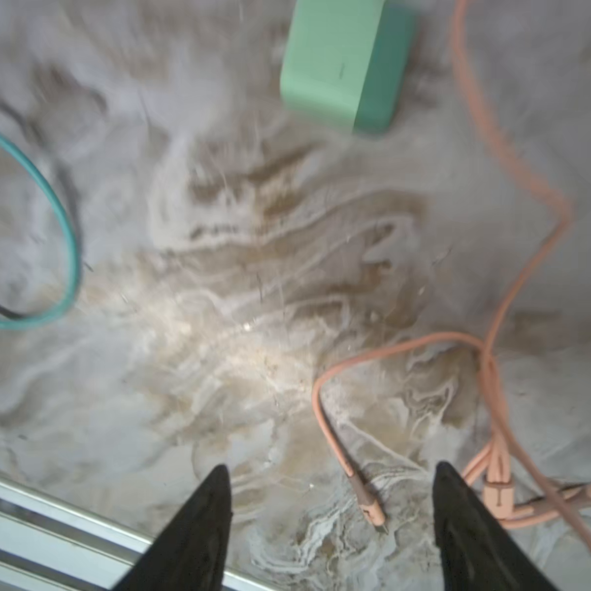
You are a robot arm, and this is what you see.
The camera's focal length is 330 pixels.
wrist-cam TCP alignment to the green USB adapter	right by 0 centimeters; up by 10 centimeters
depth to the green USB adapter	12 centimeters
